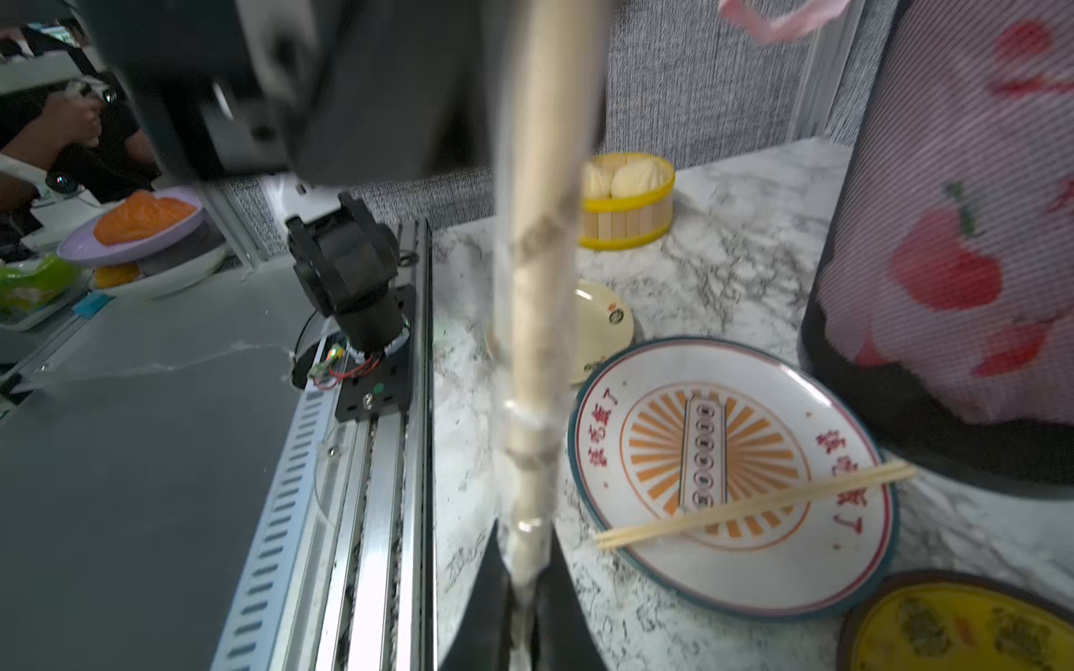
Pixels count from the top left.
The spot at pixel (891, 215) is 14.8 cm above the table.
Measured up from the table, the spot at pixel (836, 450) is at 1.5 cm.
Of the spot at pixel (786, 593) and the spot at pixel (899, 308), the spot at pixel (899, 308) is higher.
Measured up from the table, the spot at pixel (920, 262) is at 13.3 cm.
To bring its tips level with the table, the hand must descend 17.0 cm.
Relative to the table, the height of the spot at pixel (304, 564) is 0.0 cm.
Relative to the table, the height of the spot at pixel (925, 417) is 3.8 cm.
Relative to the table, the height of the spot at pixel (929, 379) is 6.5 cm.
